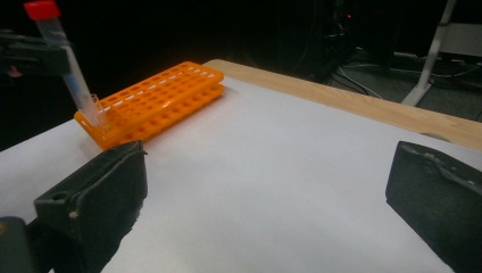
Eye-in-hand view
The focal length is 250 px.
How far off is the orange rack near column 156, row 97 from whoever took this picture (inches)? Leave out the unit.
16.5

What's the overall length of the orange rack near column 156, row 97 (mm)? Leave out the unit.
240

